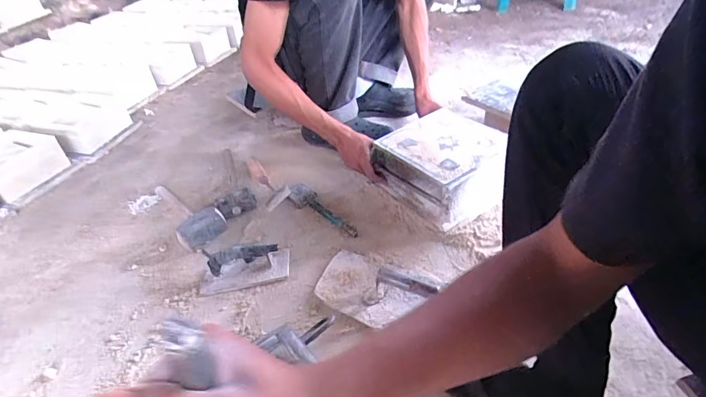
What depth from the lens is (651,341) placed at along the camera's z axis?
62.4cm

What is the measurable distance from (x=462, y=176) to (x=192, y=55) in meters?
1.312

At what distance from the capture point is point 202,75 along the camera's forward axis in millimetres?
1623

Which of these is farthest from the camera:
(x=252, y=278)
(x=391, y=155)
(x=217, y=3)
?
(x=217, y=3)

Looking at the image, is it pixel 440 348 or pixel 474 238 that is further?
pixel 474 238

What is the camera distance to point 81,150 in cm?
119.2

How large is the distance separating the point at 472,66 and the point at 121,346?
4.633 ft

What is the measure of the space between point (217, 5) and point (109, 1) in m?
0.502

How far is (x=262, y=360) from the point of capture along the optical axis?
0.762 ft

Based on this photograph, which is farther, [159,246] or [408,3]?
[408,3]

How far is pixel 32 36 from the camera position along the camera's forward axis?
5.610ft

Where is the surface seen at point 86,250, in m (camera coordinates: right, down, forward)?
(-0.601, 0.118, 0.900)

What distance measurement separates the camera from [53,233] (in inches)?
37.43

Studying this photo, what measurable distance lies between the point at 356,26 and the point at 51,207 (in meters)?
0.891

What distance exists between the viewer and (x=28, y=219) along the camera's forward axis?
0.988 m

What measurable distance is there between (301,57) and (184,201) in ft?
1.555

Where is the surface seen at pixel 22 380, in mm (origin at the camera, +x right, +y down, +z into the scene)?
(-549, 302, 661)

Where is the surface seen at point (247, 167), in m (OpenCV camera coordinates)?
(-0.274, -0.079, 1.042)

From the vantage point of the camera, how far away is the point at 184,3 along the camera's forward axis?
6.542ft

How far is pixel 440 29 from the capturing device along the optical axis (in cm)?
208.1

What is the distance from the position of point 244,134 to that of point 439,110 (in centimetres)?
57.4

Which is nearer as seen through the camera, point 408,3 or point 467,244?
point 467,244

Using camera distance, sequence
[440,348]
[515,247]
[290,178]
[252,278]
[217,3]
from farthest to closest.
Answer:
[217,3] > [290,178] > [252,278] > [515,247] > [440,348]
